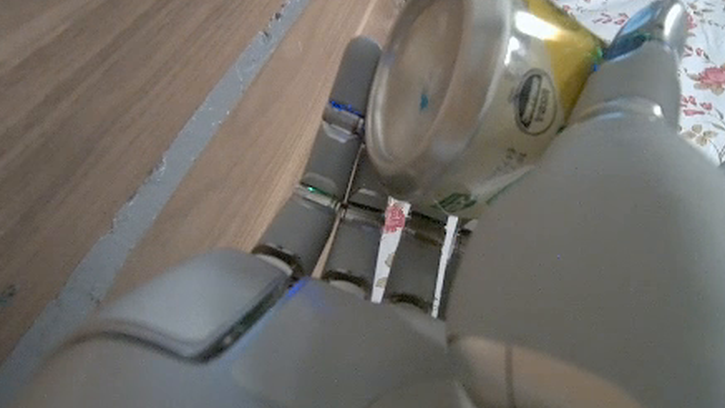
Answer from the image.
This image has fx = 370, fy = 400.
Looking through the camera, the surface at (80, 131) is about 0.179 metres away.
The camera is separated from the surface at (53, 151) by 0.170 metres.
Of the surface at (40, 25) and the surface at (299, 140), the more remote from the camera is the surface at (299, 140).
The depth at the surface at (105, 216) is 0.191 metres.
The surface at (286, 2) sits 0.330 metres from the camera.
